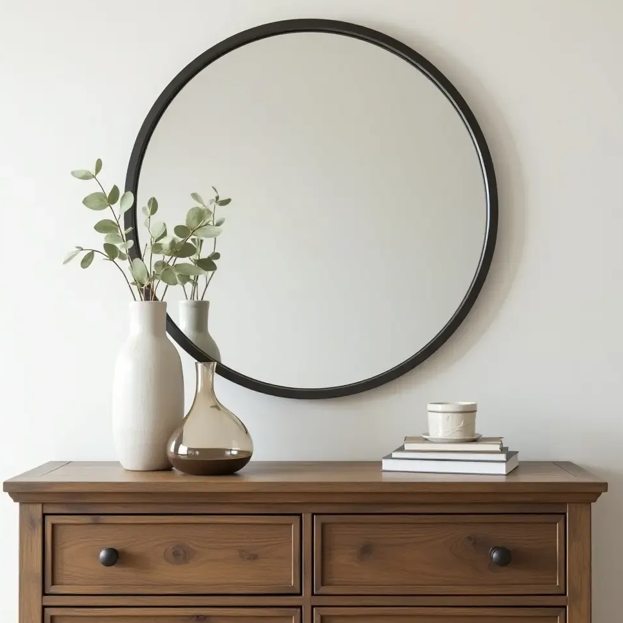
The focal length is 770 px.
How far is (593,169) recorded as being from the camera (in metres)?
1.92

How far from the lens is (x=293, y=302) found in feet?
6.30

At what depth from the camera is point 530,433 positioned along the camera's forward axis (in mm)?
1903

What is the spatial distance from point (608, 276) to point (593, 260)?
0.18 feet

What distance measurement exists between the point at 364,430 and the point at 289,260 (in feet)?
1.52

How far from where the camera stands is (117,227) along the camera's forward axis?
174 centimetres

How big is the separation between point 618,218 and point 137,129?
123cm

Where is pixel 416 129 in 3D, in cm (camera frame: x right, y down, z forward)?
(26, -45, 192)

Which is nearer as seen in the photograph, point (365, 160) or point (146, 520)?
point (146, 520)

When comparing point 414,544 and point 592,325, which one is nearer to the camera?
point 414,544

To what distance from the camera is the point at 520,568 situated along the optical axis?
149cm

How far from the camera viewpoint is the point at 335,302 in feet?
6.29

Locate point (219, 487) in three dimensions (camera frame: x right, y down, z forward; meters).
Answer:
(-0.18, 0.34, 1.47)

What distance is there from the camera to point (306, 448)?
192 cm

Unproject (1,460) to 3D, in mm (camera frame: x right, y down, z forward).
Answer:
(-780, 376, 1942)

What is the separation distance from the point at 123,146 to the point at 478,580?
133 cm

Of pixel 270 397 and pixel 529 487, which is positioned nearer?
pixel 529 487

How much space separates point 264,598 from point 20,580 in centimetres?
47

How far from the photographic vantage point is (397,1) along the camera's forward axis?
6.42 ft

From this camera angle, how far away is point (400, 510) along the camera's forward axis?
1.50 metres

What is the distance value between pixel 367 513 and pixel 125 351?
2.03ft
